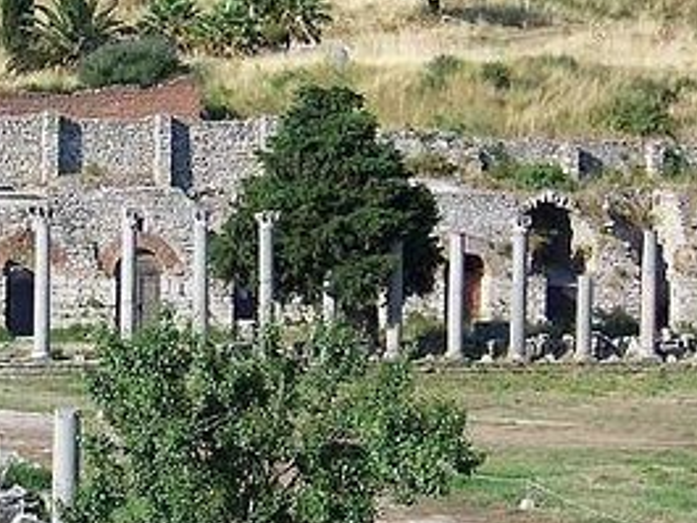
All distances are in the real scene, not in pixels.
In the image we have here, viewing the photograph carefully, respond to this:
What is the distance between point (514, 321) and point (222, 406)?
3910 centimetres

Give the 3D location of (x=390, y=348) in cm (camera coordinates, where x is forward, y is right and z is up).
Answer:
(5734, 82, -169)

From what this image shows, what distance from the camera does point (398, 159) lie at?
56.9m

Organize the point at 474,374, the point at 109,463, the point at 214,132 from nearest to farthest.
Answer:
the point at 109,463 → the point at 474,374 → the point at 214,132

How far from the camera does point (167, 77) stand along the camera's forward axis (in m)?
71.6

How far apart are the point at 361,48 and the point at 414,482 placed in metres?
56.3

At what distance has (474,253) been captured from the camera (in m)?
64.0

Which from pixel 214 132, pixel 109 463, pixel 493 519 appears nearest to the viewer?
pixel 109 463

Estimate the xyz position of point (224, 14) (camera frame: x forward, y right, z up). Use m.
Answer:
(75.77, -3.20, 6.40)

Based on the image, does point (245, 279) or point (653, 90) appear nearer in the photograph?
point (245, 279)

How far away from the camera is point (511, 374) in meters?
55.0

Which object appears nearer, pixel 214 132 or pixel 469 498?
pixel 469 498

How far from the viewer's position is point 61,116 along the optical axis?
64888 millimetres

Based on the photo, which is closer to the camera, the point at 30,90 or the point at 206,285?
the point at 206,285

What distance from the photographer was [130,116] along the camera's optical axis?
67.5 m

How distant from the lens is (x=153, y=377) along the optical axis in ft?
66.1

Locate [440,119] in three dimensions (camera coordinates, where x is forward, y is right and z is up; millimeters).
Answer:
(70749, 2211, 3420)

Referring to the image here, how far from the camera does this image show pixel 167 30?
2994 inches

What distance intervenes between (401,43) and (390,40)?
79cm

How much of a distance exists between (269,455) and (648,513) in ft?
41.1

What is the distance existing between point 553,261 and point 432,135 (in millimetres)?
3933

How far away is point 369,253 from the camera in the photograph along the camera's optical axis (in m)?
55.9

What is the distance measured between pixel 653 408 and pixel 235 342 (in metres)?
27.3
